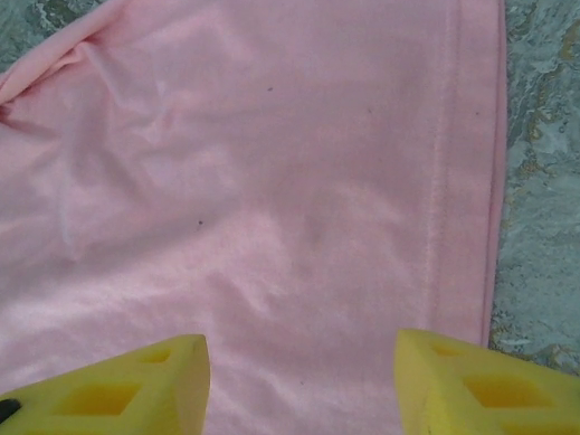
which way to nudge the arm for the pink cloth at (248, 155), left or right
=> left
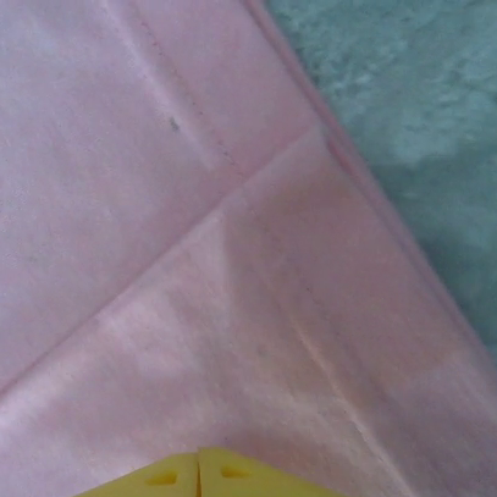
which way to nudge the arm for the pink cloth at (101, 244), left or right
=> left
